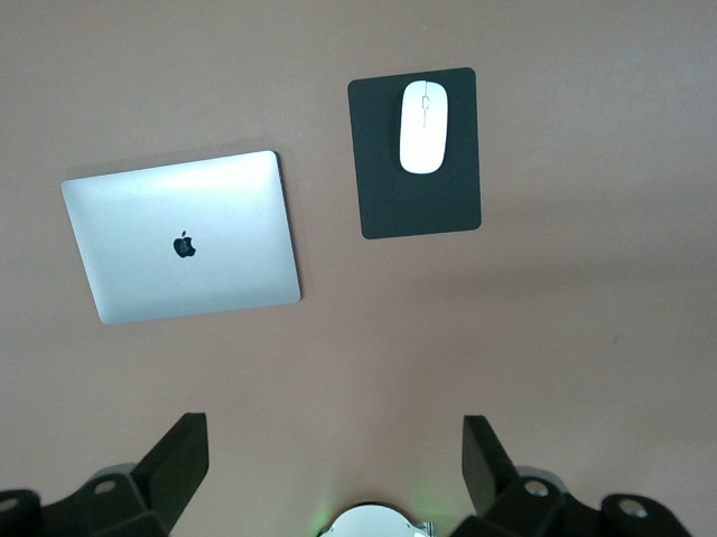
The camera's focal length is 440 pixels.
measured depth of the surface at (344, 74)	21.8 inches
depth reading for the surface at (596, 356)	25.2 inches
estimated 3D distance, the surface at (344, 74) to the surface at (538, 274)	14.9 inches
